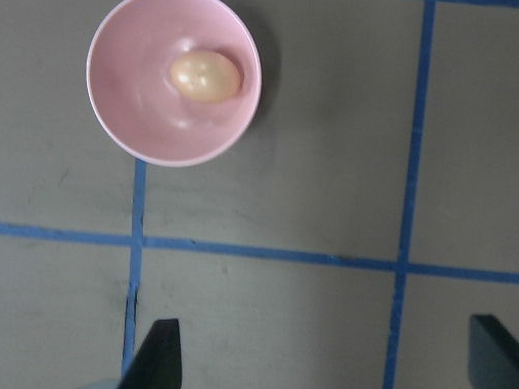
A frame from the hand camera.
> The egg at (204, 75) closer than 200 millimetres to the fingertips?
no
